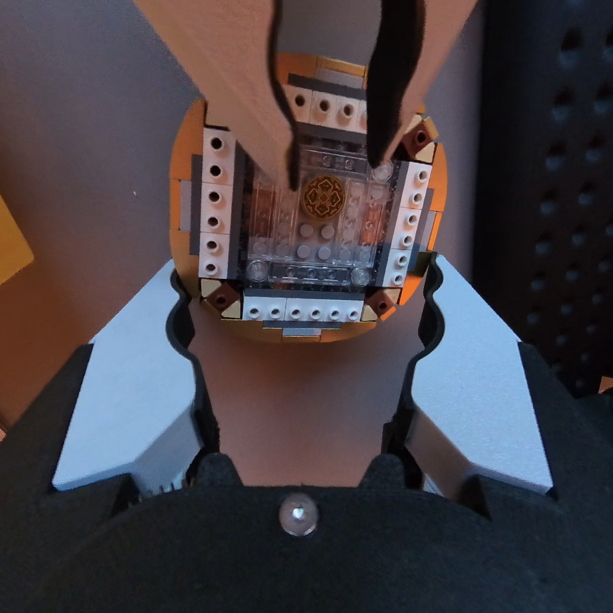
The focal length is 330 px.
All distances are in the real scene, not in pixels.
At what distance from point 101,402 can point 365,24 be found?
16.6 cm

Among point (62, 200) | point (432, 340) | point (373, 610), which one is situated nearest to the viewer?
point (373, 610)

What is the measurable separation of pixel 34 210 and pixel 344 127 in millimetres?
127

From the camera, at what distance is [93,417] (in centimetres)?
7.1

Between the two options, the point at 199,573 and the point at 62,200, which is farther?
the point at 62,200

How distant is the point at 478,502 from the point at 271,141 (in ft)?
0.268

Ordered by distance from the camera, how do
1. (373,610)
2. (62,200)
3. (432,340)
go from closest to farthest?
1. (373,610)
2. (432,340)
3. (62,200)

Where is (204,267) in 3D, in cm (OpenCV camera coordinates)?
(-3.6, -1.5, 11.5)

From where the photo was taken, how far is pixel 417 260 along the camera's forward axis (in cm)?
13.4

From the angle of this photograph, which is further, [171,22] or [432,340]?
[432,340]

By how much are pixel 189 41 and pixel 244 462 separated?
21.5cm

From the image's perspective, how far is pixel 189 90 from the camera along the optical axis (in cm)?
12.7

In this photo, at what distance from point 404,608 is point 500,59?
0.625ft

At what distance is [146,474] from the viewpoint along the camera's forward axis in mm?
65

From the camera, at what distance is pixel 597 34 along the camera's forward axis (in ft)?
0.438

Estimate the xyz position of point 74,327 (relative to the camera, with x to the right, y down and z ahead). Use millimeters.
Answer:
(-107, 8, 156)

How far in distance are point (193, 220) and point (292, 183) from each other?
3.9 cm

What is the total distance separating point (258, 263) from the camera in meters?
0.121

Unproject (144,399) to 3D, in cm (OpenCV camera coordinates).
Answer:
(-3.5, 2.0, 7.4)

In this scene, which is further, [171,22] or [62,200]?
[62,200]

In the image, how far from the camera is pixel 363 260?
130mm

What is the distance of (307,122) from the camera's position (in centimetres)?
10.4

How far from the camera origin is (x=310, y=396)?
206mm
